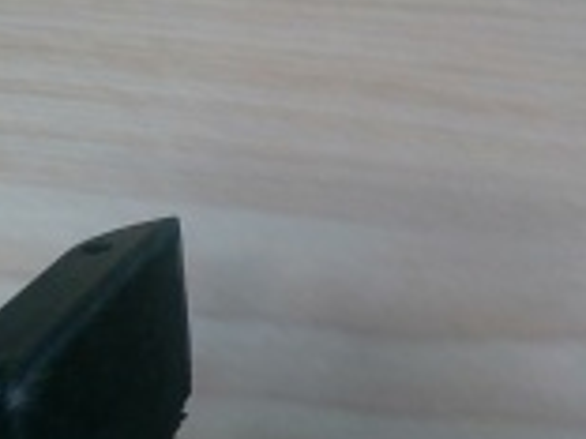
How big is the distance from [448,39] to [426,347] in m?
0.060

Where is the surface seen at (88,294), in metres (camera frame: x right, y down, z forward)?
(-0.019, 0.007, 0.080)

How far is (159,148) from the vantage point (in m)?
0.145

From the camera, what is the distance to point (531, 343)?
118 mm

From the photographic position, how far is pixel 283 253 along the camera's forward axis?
5.17 inches

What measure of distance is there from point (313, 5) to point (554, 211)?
2.43 inches

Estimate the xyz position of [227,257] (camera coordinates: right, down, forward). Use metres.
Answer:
(-0.010, 0.006, 0.133)

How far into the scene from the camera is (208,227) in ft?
0.445

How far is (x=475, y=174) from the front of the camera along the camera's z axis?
0.133m

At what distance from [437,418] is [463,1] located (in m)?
0.080

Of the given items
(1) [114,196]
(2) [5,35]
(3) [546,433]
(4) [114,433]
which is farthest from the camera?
(2) [5,35]

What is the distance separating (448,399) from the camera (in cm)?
11.5

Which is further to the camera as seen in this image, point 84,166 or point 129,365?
point 84,166

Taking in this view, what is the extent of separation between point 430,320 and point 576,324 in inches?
0.87

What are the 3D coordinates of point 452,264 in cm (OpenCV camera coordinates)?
(2.5, 0.7, 12.6)

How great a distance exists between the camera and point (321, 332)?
0.124 m

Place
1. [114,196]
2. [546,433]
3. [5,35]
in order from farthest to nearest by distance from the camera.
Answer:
[5,35] → [114,196] → [546,433]

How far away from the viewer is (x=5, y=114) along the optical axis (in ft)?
0.502

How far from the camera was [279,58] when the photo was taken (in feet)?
0.496

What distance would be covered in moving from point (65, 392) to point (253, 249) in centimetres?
6.1

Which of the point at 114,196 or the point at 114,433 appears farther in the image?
the point at 114,196
